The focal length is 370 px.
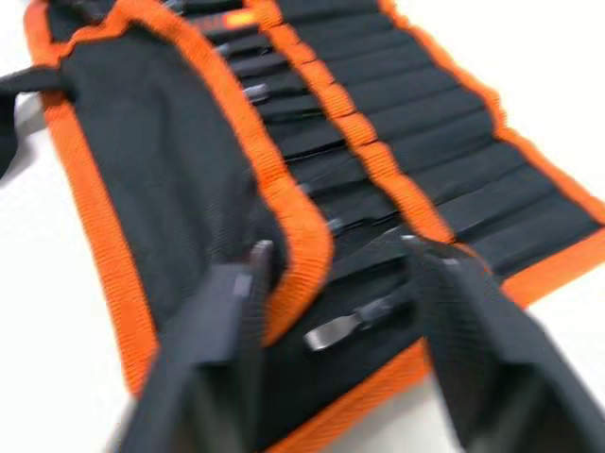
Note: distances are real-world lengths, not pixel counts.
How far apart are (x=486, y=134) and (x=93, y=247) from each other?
152mm

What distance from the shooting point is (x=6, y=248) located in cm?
10.9

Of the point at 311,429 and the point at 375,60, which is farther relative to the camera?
the point at 375,60

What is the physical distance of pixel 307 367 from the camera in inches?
3.44

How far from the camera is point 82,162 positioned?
11.5 centimetres

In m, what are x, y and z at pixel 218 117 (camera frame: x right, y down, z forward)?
(-0.028, -0.035, 0.122)

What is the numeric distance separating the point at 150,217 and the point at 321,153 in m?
0.07

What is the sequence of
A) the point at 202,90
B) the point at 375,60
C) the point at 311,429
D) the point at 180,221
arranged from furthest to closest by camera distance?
the point at 375,60 → the point at 202,90 → the point at 180,221 → the point at 311,429

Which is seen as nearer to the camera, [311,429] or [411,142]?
[311,429]

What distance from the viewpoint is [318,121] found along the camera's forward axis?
5.71 inches

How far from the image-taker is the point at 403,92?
158mm

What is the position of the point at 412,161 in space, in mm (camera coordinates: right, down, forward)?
(41, -23, 139)

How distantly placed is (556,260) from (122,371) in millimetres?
138

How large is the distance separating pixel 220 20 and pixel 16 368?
0.15 metres

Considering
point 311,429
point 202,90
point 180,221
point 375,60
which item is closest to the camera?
point 311,429

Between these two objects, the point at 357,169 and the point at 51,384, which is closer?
the point at 51,384

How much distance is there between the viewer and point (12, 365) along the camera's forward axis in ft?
0.30

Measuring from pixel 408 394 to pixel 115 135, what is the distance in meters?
0.12

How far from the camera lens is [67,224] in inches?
4.60

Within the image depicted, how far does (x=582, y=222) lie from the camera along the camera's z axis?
5.20 inches

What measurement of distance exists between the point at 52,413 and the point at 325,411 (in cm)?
6.6

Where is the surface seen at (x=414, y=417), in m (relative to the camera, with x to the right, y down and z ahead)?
(0.030, 0.052, 0.097)

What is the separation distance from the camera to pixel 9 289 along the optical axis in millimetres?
103
